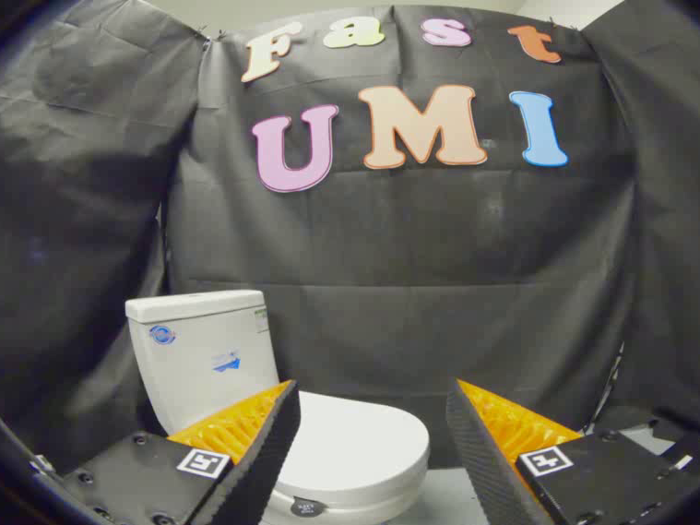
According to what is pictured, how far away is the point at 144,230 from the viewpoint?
80.6 centimetres

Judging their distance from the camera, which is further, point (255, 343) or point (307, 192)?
point (307, 192)

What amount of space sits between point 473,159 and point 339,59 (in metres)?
0.569

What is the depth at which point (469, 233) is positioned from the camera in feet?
2.364

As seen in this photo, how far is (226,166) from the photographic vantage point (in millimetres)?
892

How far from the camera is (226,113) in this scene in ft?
2.885

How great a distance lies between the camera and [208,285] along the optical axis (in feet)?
2.952

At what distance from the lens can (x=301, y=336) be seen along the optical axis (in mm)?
832

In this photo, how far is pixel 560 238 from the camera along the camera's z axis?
2.194 feet

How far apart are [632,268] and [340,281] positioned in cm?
88.1

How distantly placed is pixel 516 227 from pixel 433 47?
2.309ft

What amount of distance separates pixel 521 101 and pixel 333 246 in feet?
2.430

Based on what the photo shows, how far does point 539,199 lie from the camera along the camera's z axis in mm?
674

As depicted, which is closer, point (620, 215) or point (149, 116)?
point (620, 215)

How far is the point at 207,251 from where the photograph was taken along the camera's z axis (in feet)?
2.958

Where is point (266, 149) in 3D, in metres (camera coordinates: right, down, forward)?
(-0.264, -0.399, 0.857)

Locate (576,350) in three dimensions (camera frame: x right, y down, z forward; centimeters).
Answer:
(64.7, 29.0, 65.6)

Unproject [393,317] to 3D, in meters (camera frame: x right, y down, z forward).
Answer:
(0.112, 0.167, 0.774)

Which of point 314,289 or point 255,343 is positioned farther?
point 314,289

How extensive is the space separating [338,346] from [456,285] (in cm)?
37.2

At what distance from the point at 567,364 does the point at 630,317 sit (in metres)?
0.269
